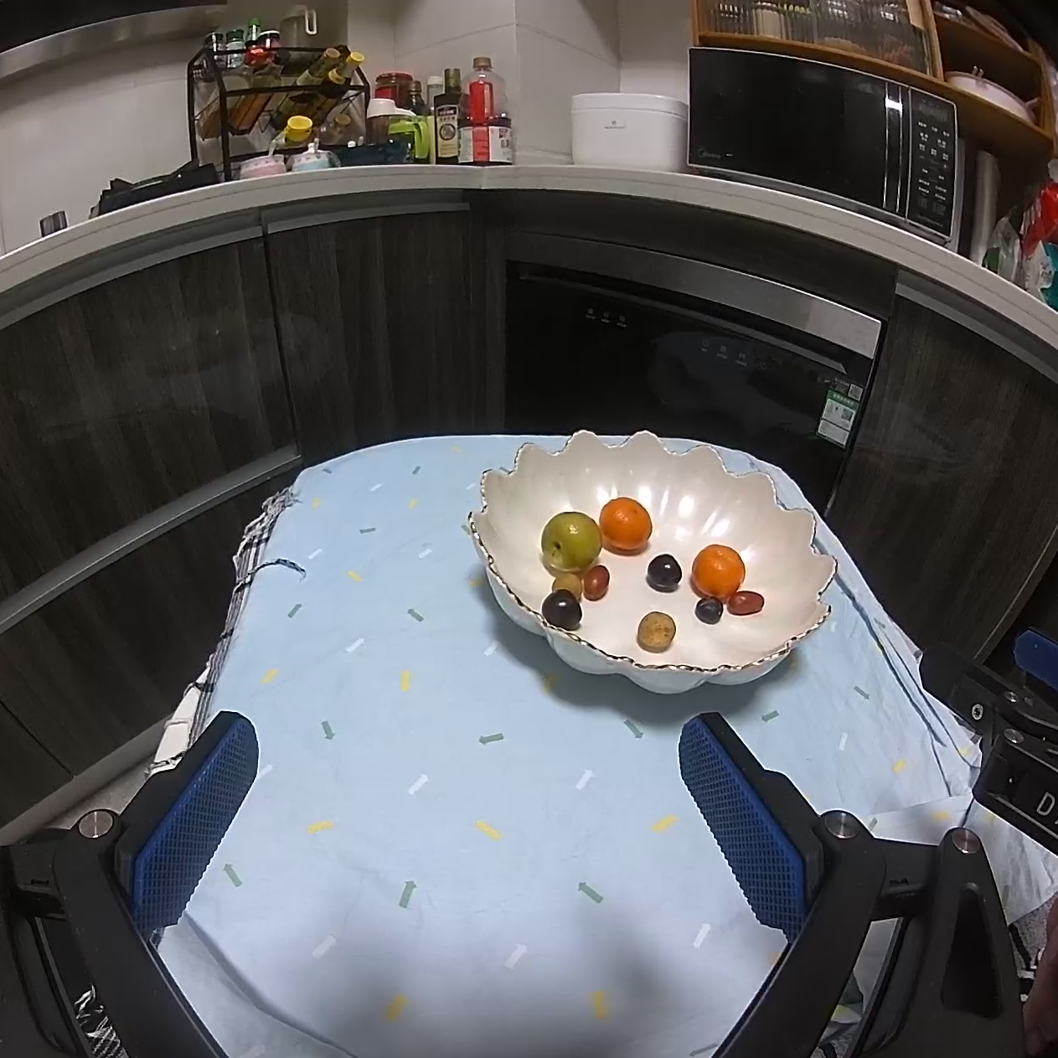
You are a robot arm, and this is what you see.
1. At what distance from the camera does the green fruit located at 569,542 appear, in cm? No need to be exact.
38
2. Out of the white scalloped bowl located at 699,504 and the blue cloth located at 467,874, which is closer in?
blue cloth
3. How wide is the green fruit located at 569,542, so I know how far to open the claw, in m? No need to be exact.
0.05
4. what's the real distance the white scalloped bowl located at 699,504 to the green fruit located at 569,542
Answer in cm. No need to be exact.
15
